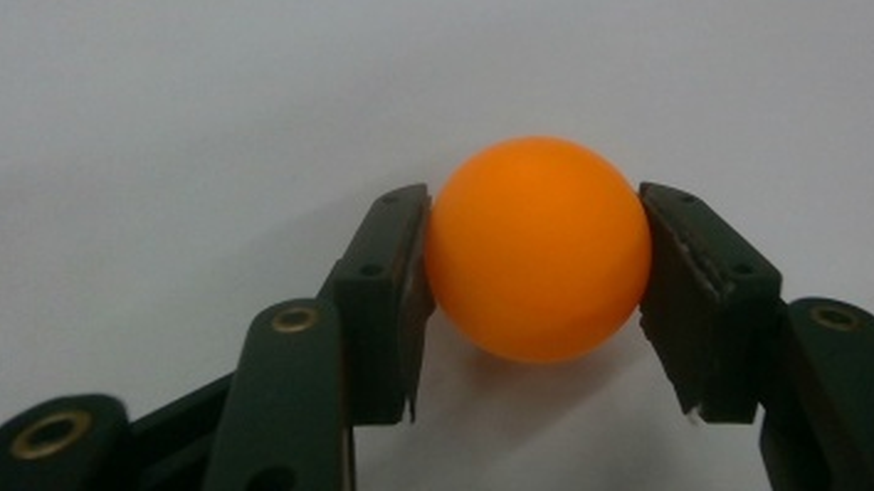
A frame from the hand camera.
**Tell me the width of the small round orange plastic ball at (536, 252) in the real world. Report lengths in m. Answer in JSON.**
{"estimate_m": 0.036}

